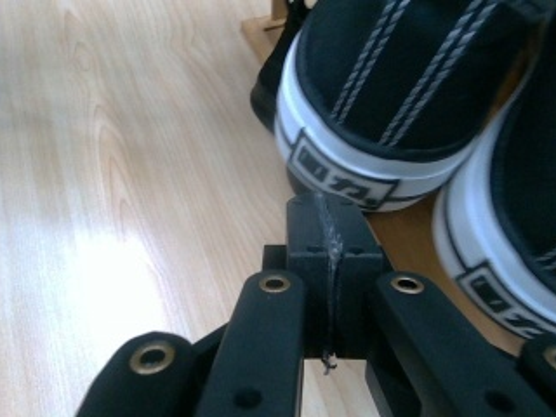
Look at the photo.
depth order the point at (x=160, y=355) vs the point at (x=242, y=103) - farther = point at (x=242, y=103)
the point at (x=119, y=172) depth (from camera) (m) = 0.358
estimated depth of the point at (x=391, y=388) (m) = 0.073
